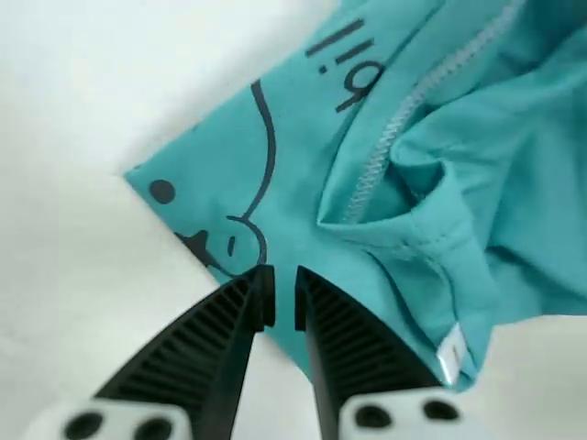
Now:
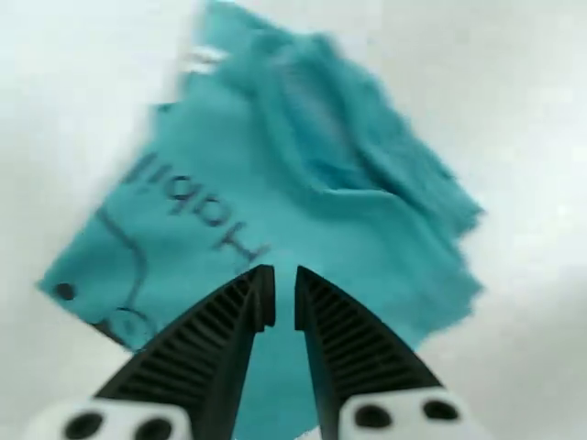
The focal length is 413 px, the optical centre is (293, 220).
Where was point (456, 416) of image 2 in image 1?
on the gripper
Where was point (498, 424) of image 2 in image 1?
[578, 413]
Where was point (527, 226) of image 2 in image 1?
out of view
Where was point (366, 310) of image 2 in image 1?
on the gripper
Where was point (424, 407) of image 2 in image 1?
on the gripper
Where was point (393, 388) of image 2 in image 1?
on the gripper
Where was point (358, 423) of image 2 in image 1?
on the gripper
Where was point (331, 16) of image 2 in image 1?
out of view
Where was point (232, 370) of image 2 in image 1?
on the gripper
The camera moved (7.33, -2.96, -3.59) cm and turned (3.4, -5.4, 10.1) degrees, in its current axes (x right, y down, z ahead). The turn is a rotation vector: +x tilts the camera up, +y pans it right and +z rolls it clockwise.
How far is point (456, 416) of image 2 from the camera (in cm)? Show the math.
Same point in image 1: it moves with the camera, so can't triangulate
Depth by eye ~ 7.5 cm
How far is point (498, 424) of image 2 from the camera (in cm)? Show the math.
Same point in image 1: (578, 413)
Lens distortion: small
Corrected for the turn = (578, 413) rotated by (-3.4, 5.4, -10.1) degrees = (685, 397)
Disparity in x = 685 - 498 = 187 px
Pixels from centre = 685 - 293 = 392 px
Depth = (focal length * move right - pixels from centre * move ahead) / disparity = (413 * 7.33 - 392 * (-3.59)) / 187 = (3027.29 - (-1407.28)) / 187 = 4434.57 / 187 = 23.7 cm
